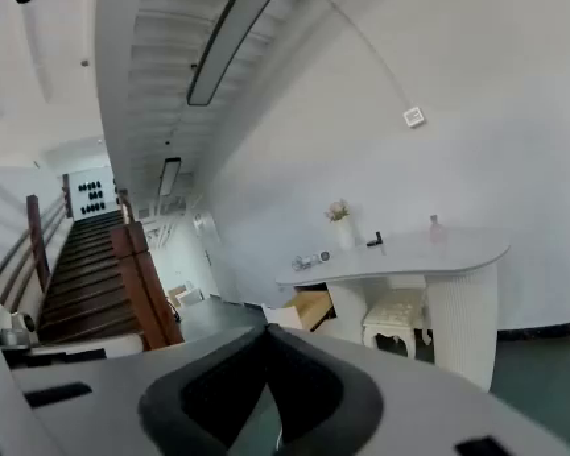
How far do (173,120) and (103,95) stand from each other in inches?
37.48

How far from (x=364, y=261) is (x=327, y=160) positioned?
2.545 feet

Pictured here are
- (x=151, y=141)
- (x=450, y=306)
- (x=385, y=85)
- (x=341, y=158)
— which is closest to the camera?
(x=450, y=306)

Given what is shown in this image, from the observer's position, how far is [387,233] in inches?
46.38

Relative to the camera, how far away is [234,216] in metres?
2.530

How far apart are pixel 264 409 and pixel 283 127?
2.115 meters

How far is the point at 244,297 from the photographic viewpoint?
297.6cm

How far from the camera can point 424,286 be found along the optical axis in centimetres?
102.4

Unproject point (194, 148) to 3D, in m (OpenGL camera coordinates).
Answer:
(-1.288, 1.157, -2.579)

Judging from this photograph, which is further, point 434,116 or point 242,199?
point 242,199

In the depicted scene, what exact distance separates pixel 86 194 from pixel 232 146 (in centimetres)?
536.1

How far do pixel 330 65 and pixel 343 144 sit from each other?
551mm

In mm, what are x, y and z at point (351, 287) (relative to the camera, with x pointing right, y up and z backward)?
(358, -320, -1021)

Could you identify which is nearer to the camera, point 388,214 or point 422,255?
point 422,255

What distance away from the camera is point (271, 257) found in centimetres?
216.5

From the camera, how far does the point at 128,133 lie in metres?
1.673

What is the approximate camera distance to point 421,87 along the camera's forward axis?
0.798 metres

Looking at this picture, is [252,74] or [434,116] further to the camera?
[252,74]

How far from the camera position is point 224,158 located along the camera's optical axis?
7.694ft

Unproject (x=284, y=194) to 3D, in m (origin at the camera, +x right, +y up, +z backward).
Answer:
(-0.005, 0.300, -1.757)

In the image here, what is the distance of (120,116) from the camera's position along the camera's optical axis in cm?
120.9

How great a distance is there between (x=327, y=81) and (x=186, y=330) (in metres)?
3.588

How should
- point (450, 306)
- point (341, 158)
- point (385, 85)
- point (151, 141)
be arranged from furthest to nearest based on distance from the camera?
1. point (151, 141)
2. point (341, 158)
3. point (385, 85)
4. point (450, 306)
